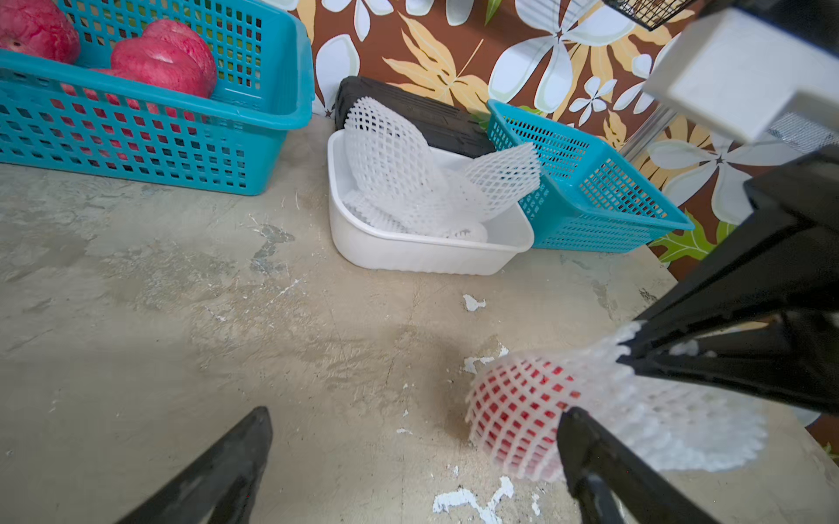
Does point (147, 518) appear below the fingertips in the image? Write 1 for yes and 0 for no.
1.

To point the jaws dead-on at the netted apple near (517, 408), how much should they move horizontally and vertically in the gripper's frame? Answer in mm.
Shift 56 mm to the right and 57 mm down.

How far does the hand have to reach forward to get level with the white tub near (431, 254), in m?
0.205 m in the pointing direction.

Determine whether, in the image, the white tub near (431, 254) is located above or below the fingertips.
In the image, the white tub near (431, 254) is above the fingertips.

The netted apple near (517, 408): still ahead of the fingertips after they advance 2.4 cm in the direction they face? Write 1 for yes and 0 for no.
1

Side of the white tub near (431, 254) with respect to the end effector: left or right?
The white tub near (431, 254)? right.

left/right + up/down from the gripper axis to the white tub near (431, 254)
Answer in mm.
The sideways and vertical offset from the gripper's axis to the white tub near (431, 254) is 15 mm to the right and 43 mm down.

